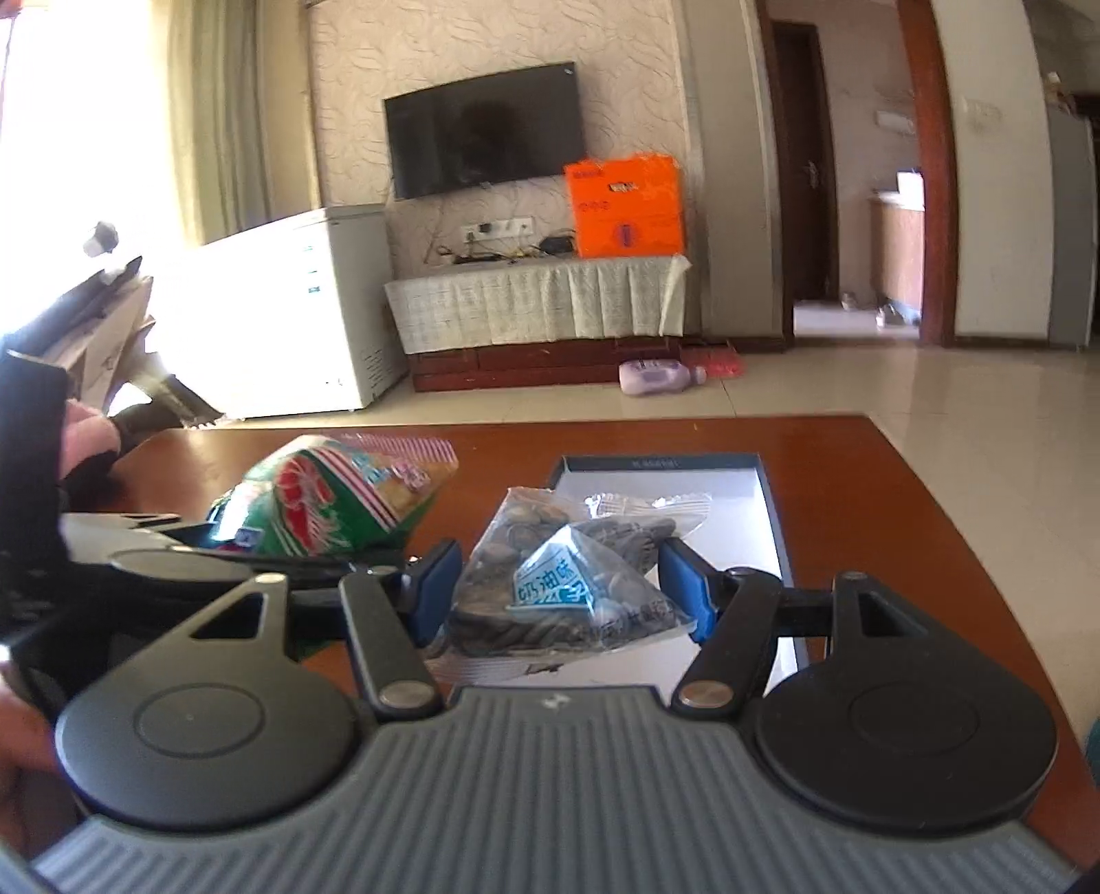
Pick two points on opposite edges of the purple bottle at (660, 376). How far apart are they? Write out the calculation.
True span ≈ 35.0 cm
Edge pixels: (619, 378), (706, 375)
Span in the image = √((706 - 619)² + (378 - 375)²) = 87 px
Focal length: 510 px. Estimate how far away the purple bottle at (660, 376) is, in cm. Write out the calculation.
Distance from the camera = focal length · true span / span in the image = 510 · 35.0 / 87 = 205.2 cm
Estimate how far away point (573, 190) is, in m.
1.784
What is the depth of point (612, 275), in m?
1.877
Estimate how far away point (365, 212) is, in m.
2.029
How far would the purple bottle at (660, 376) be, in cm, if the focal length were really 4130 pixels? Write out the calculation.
Distance from the camera = focal length · true span / span in the image = 4130 · 35.0 / 87 = 1661.5 cm
